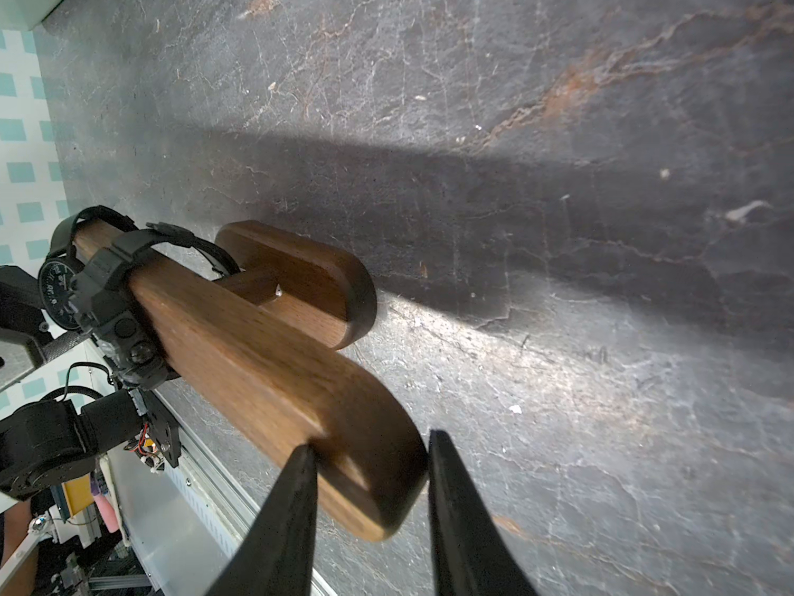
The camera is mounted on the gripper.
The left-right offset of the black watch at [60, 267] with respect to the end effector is 17.2 centimeters left.
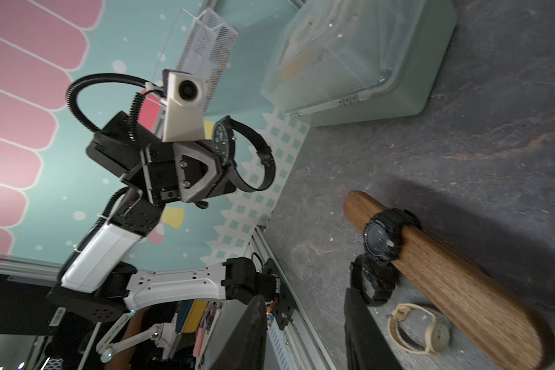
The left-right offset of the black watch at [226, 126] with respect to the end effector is 7.1 centimeters left.
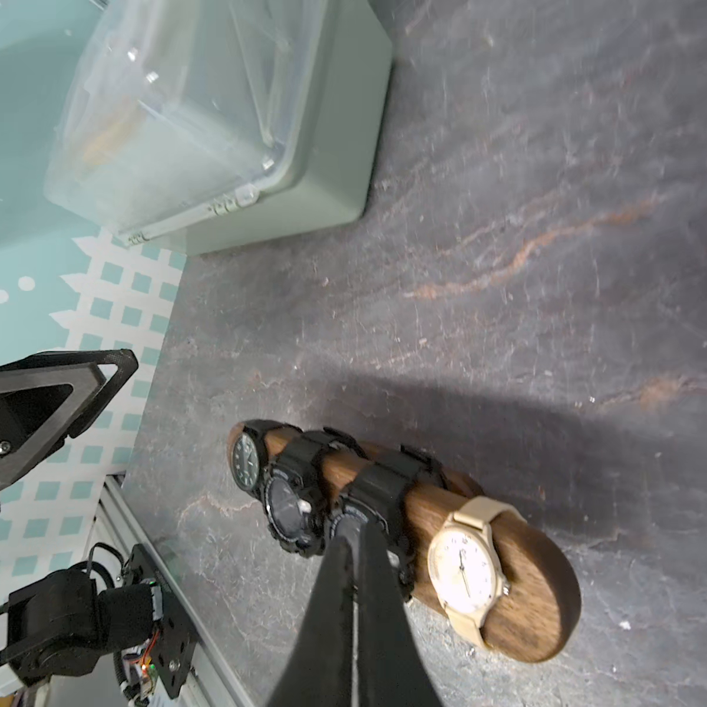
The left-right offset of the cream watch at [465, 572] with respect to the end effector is 4.9 centimeters right.
